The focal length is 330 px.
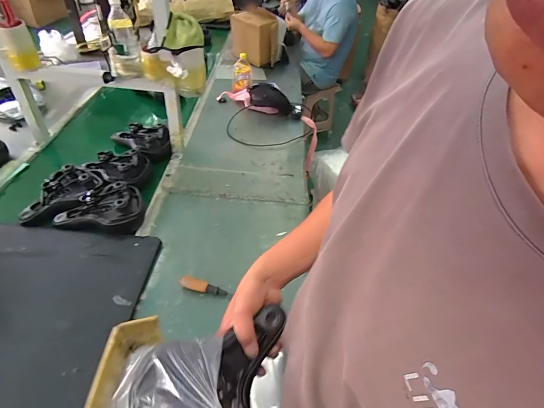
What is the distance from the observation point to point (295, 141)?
144.9 cm

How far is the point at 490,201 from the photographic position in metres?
0.172

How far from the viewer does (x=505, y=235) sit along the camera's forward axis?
16.4cm

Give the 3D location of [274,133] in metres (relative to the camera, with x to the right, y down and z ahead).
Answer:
(0.009, -0.315, 1.474)

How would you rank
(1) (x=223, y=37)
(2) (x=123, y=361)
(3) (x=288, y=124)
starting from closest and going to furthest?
(2) (x=123, y=361)
(3) (x=288, y=124)
(1) (x=223, y=37)

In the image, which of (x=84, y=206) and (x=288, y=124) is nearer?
(x=84, y=206)

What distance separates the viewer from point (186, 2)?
2.430 metres

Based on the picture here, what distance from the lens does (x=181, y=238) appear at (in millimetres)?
994

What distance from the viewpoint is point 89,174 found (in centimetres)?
106.6

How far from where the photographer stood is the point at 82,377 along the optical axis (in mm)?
703

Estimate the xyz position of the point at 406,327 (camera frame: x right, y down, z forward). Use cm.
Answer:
(8.8, 8.1, 21.6)

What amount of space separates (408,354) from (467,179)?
0.116 meters

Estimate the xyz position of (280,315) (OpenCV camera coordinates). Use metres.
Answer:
(0.014, 0.172, 0.510)

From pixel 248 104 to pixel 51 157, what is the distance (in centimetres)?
119.3

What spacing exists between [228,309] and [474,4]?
469 mm

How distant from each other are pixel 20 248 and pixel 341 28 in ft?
6.930

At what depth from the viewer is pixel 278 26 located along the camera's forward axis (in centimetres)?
195.1

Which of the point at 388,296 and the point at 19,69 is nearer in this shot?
the point at 388,296

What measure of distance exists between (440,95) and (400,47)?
10.5cm

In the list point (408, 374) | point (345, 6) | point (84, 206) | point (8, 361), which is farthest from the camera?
point (345, 6)

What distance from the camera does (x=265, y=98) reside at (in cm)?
154.2

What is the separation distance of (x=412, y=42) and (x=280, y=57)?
189.7 cm
